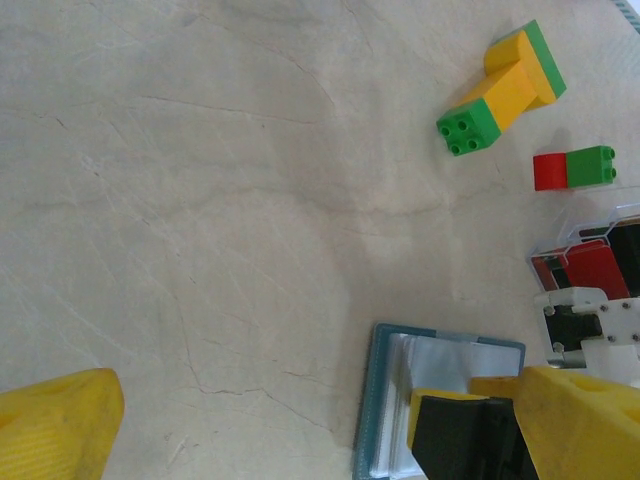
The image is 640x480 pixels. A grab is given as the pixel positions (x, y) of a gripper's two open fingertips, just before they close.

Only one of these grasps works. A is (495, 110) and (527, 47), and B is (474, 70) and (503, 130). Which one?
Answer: B

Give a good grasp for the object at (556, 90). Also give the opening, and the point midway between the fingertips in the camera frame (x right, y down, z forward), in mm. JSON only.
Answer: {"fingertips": [[463, 67], [521, 135]], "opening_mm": 82, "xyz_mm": [147, -113, 319]}

